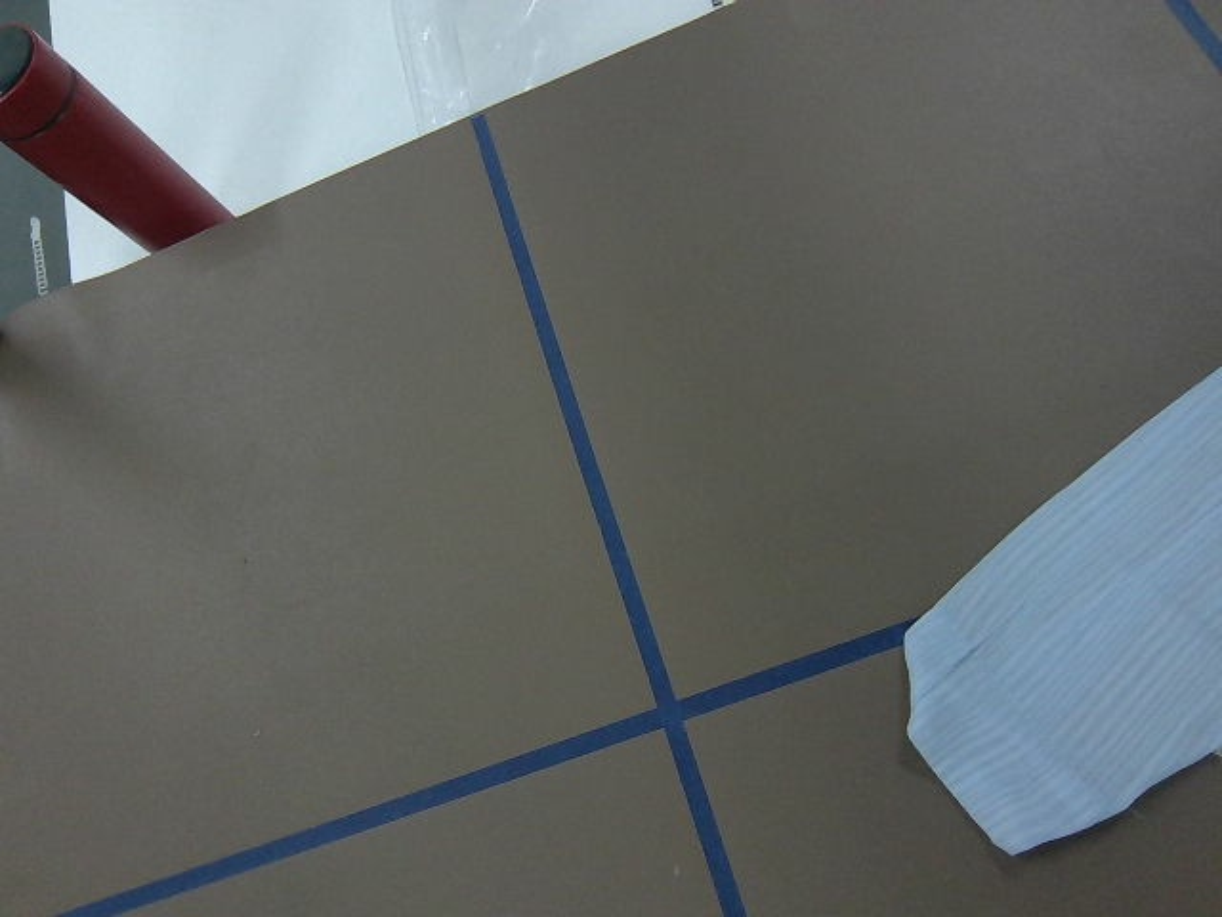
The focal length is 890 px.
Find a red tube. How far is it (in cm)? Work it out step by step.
Position in the image: (105, 155)
Opposite edges: (60, 184), (123, 115)
Apparent size = √((123 - 60)² + (184 - 115)²) = 93 px
Physical size ≈ 6.0 cm
Distance from the camera = focal length · physical size / apparent size = 890 · 6.0 / 93 = 57.4 cm
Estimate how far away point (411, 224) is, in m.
0.57
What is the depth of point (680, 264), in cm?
51.5
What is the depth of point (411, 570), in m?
0.49
